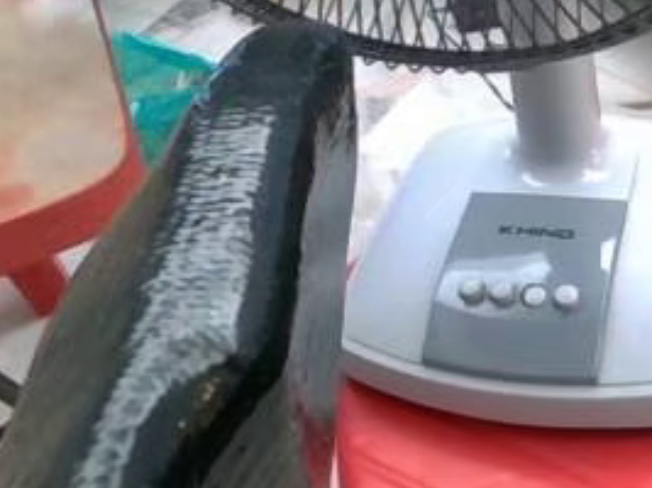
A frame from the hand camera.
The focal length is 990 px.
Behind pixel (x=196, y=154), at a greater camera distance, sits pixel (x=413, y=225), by 0.590 m.
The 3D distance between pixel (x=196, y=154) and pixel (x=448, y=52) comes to 0.328 m.
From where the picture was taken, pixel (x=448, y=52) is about 0.385 m away.
